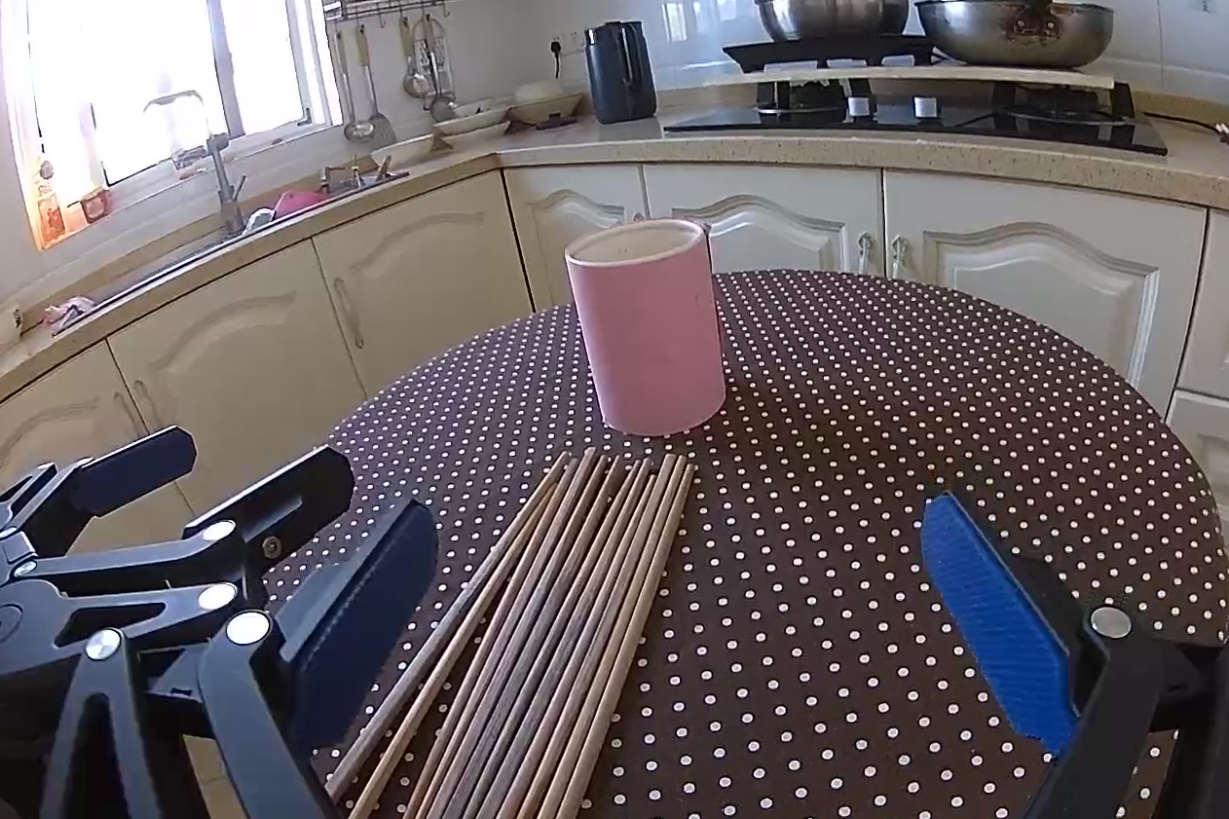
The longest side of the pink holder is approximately 13.7cm.
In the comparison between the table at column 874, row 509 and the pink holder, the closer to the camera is the table.
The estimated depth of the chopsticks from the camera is 21.8cm.
